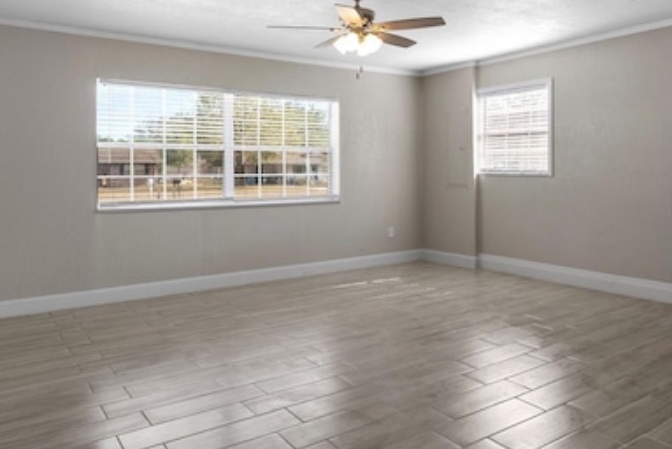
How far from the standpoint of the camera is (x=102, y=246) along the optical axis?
554cm

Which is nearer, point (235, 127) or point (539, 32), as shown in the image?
point (539, 32)

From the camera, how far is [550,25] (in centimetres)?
500

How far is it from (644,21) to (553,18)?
918mm

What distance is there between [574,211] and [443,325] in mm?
2263

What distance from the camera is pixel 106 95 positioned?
18.0 feet

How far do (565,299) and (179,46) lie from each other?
14.8 feet

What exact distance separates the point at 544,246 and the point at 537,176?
0.78 meters

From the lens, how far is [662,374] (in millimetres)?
3412

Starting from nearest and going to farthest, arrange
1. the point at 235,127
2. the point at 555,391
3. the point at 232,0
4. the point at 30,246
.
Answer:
the point at 555,391
the point at 232,0
the point at 30,246
the point at 235,127

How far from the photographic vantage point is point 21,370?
150 inches

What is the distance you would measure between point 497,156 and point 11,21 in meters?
5.12

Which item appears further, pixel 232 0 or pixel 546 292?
pixel 546 292

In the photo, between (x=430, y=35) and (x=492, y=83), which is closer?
(x=430, y=35)

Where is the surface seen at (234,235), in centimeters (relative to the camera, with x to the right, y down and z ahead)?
(-107, 10, 622)

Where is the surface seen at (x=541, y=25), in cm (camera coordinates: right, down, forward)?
(190, -184, 500)

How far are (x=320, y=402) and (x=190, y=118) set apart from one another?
12.3 ft

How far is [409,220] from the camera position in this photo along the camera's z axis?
7547 mm

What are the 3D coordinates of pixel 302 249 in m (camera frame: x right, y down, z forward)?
(-0.37, 0.28, 6.69)

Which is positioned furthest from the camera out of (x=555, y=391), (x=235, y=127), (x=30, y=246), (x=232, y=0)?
(x=235, y=127)

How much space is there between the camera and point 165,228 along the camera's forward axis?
5.82 metres

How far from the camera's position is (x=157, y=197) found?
586 cm

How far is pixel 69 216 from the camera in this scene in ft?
17.6
